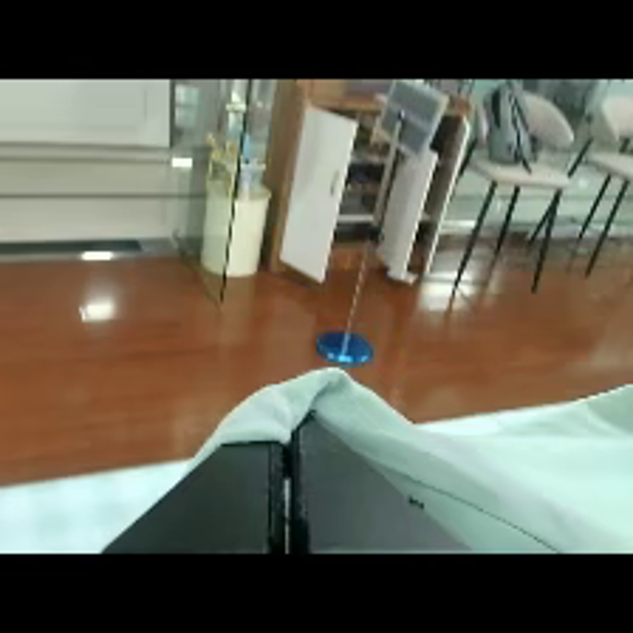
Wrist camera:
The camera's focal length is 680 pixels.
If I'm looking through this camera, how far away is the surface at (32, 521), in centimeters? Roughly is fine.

88 centimeters

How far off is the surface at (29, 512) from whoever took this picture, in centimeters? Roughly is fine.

89 centimeters

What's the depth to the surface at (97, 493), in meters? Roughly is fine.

0.94 meters

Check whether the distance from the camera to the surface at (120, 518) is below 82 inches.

yes

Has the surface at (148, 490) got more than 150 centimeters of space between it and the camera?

no

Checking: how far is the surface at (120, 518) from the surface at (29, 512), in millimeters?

116 millimeters

